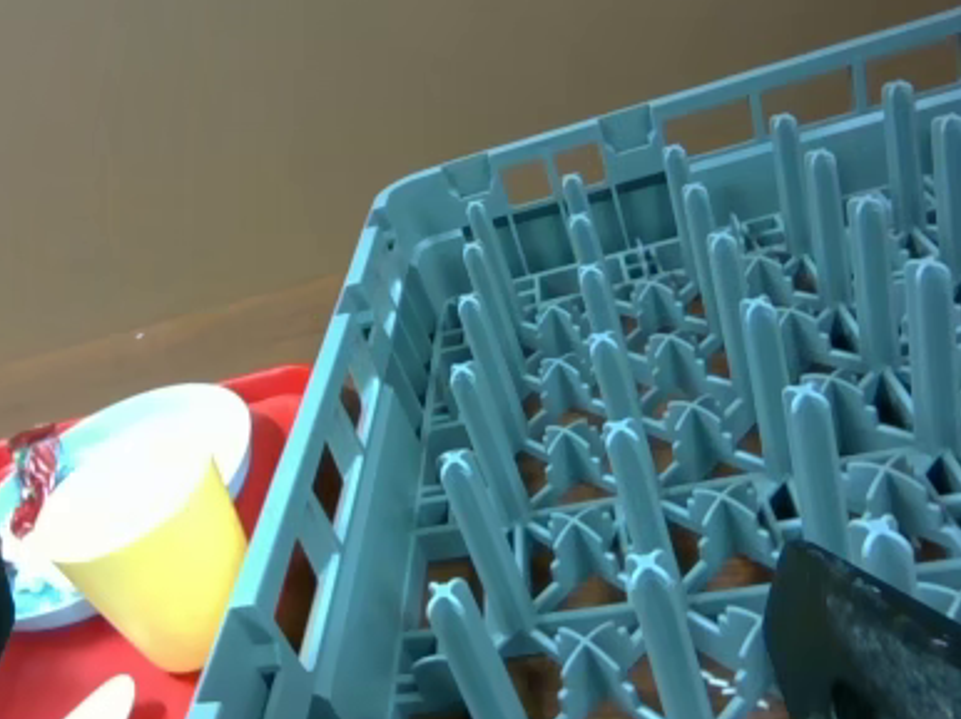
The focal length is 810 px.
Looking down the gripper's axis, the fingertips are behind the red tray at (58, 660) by 187 mm.
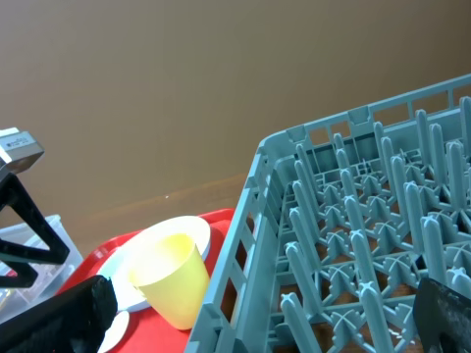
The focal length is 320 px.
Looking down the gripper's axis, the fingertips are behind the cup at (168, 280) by 156 mm.
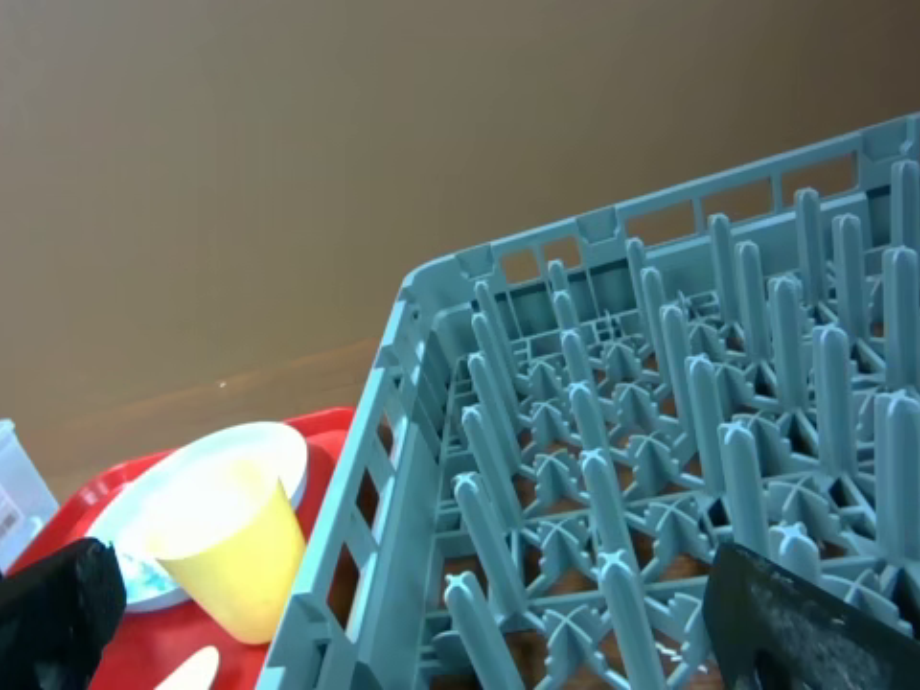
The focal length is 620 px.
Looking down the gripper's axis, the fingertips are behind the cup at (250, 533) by 164 mm.
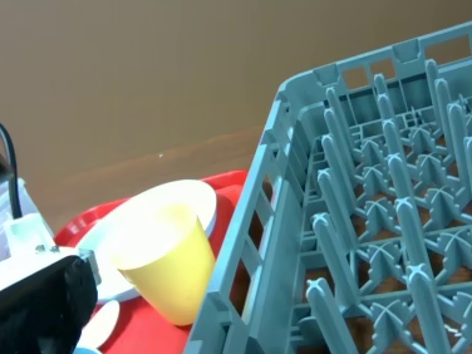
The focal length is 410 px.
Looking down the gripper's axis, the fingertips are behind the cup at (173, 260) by 160 mm.
